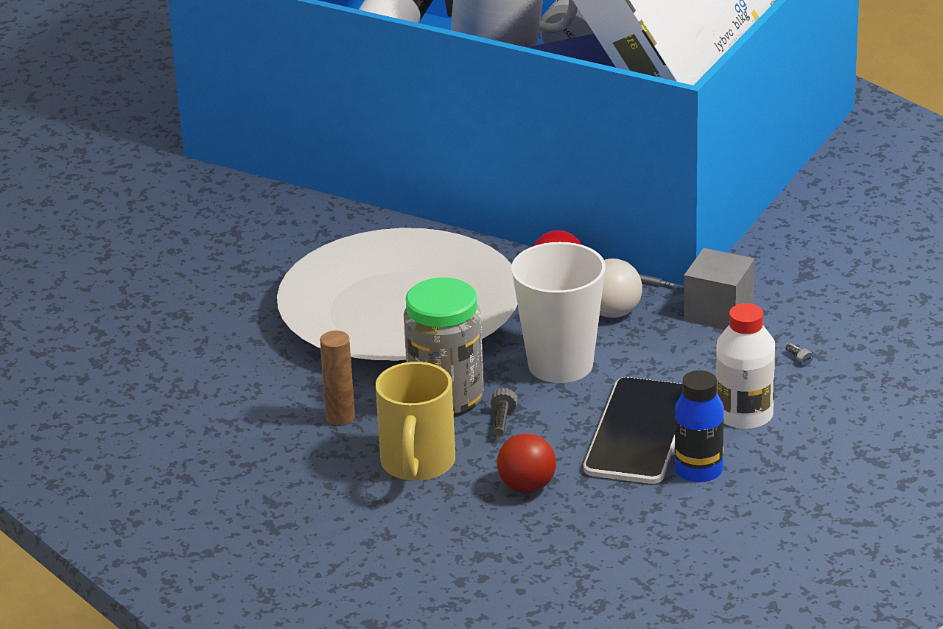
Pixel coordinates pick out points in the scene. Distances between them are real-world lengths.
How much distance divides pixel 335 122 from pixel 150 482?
51.9 cm

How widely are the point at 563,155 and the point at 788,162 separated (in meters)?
0.279

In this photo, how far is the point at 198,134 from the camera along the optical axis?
9.947ft

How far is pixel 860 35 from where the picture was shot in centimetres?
454.4

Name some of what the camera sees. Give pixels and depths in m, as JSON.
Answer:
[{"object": "plate", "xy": [379, 283], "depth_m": 2.827}, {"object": "cup", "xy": [559, 308], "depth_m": 2.621}]

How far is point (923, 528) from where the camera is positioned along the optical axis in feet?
8.123

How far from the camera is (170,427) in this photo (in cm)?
264.2

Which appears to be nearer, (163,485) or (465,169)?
(163,485)

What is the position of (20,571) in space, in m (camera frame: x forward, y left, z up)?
(3.475, 0.545, -0.310)

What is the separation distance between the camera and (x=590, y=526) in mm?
2495

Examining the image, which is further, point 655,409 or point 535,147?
point 535,147

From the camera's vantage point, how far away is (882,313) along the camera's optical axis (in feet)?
9.049

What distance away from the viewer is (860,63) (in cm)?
446.7

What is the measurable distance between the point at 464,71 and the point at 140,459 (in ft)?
1.691

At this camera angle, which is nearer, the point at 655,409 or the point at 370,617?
the point at 370,617

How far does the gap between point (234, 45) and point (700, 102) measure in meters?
0.524

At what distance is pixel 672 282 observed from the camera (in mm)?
2817

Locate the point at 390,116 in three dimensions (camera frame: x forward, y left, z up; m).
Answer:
(2.888, 0.082, 0.199)
